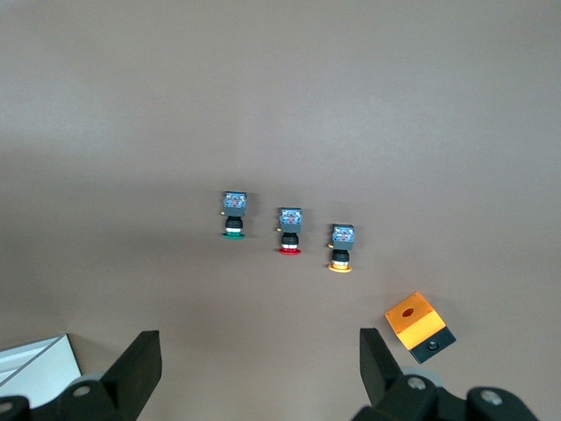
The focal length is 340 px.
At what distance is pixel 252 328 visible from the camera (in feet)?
2.025

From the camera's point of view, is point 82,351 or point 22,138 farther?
point 82,351

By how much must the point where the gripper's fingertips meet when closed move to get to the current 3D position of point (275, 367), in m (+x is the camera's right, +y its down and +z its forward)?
(-0.002, 0.231, 0.466)

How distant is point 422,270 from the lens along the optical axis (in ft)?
1.921

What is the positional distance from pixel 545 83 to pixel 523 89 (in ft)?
0.109

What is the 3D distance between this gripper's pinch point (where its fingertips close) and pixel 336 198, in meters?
0.427

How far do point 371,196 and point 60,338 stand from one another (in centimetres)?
61.1

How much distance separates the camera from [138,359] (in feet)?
0.411

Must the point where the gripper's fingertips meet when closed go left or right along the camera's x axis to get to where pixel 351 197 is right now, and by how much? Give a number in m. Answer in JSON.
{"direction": "right", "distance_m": 0.125}

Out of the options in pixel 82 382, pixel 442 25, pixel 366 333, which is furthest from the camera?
pixel 442 25

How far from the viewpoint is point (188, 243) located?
593 millimetres

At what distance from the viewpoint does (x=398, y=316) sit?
0.573 metres

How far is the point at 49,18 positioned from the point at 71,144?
19.6 centimetres

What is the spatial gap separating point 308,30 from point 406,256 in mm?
403

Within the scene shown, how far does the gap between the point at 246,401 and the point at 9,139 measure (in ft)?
2.072

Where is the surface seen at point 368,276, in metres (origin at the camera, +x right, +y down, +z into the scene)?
(0.150, 0.113, 0.591)

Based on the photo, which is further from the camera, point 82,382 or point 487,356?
point 487,356

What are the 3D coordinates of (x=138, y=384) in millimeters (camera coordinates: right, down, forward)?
(-55, 66, 129)

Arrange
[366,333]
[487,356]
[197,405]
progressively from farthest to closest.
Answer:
[197,405]
[487,356]
[366,333]

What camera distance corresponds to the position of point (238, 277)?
1.971 ft

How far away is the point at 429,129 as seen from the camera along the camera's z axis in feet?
1.787

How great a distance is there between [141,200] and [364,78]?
1.381 feet

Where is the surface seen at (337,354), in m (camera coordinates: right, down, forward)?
(0.100, 0.262, 0.620)

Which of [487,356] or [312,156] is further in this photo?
[487,356]

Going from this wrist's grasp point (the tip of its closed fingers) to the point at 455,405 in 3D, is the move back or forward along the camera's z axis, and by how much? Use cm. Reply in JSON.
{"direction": "back", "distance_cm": 6.2}

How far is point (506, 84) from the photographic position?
0.529 meters

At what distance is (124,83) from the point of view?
54.9 cm
